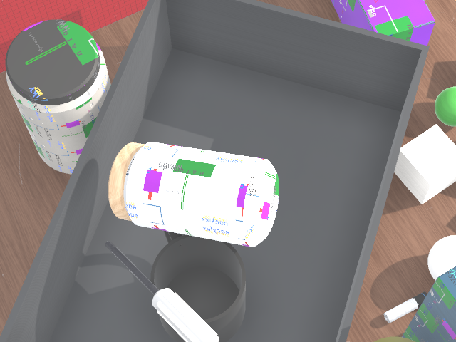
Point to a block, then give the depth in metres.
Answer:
[427,164], 0.871 metres

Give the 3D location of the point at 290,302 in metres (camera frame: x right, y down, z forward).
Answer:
(0.058, 0.122, 0.861)

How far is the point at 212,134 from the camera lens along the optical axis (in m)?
0.94

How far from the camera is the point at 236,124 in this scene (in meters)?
0.94

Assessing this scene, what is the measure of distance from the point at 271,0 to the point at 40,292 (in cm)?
41.8

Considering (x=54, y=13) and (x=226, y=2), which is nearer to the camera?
(x=226, y=2)

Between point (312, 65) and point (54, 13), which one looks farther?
point (54, 13)

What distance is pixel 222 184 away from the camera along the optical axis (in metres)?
0.74

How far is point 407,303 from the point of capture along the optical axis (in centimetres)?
85.1

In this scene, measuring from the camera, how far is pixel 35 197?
0.91 meters

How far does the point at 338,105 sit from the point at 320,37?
0.10 metres

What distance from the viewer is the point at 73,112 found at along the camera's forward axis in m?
0.81

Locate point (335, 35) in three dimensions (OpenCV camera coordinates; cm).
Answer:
(10.0, -12.5, 86.2)

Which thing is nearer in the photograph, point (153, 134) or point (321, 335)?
point (321, 335)

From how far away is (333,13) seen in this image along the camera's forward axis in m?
1.00

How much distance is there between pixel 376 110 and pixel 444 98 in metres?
0.07

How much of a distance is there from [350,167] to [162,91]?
0.21 m

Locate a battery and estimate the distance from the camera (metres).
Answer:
(405, 308), 0.849 metres

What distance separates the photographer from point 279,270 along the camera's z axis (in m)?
0.87
